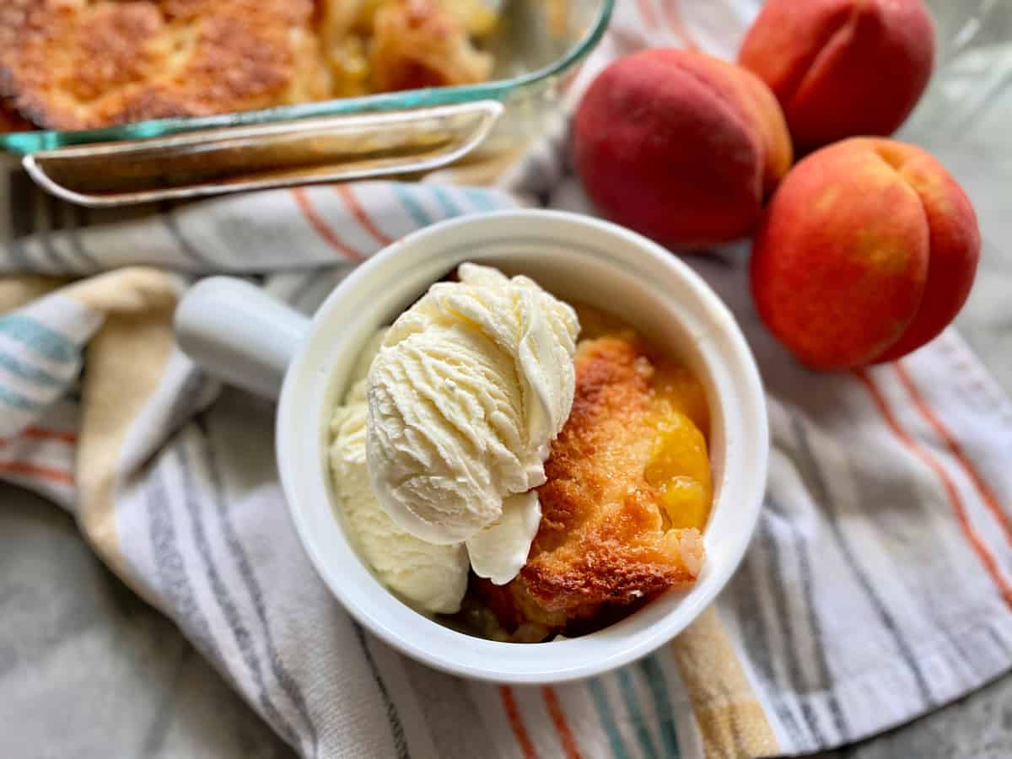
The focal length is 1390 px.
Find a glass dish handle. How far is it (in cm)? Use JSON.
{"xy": [264, 157], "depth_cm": 42.7}
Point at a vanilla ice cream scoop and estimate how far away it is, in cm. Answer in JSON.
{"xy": [470, 413], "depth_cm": 33.3}
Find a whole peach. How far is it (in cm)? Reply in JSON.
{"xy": [864, 253], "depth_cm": 39.5}
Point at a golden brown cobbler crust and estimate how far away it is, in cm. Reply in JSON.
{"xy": [596, 502], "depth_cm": 34.5}
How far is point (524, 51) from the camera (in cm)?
47.0
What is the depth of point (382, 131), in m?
0.42
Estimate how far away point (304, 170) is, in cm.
43.6
